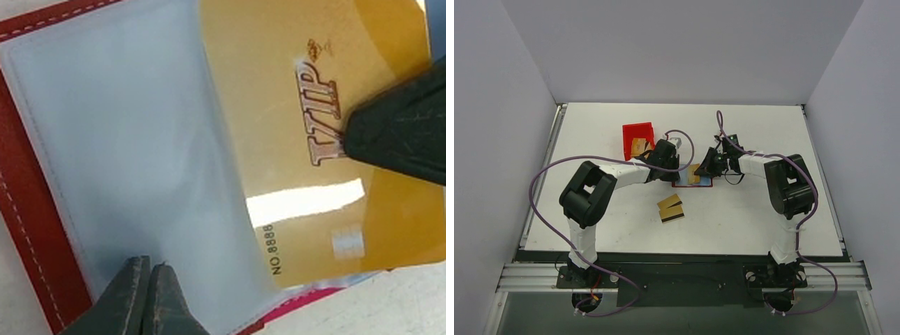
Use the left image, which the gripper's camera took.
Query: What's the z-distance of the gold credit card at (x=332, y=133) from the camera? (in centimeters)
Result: 15.4
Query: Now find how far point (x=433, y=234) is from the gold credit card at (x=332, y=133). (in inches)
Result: 1.6
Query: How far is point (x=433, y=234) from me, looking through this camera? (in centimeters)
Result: 15.9
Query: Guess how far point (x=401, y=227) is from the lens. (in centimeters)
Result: 15.9
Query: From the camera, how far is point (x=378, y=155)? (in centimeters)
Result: 14.8
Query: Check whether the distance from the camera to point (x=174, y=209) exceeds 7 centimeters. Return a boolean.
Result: True
